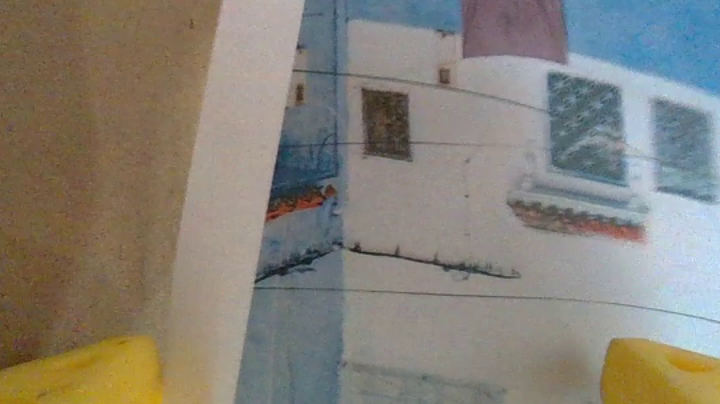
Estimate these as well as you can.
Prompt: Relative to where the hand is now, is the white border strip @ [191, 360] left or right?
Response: left

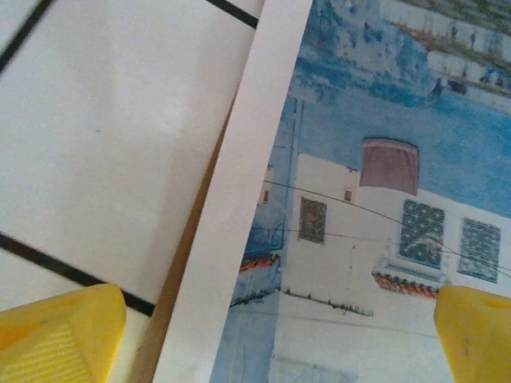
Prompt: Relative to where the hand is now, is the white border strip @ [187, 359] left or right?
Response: left

